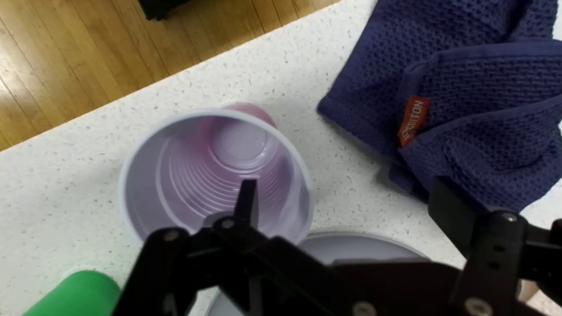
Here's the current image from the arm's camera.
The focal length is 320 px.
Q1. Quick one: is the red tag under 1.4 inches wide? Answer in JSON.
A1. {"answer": true}

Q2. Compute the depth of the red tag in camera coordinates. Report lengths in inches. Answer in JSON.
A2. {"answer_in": 8.1}

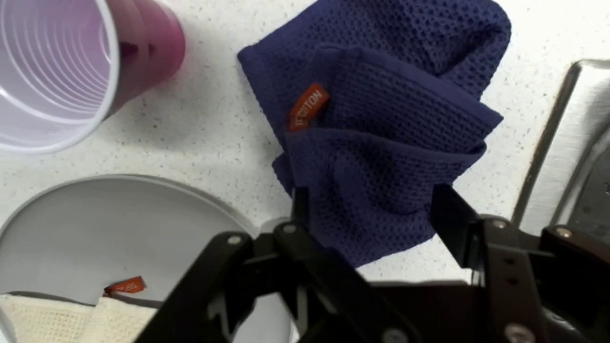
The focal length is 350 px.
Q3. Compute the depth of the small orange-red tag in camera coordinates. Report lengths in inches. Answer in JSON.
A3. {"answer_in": 8.0}

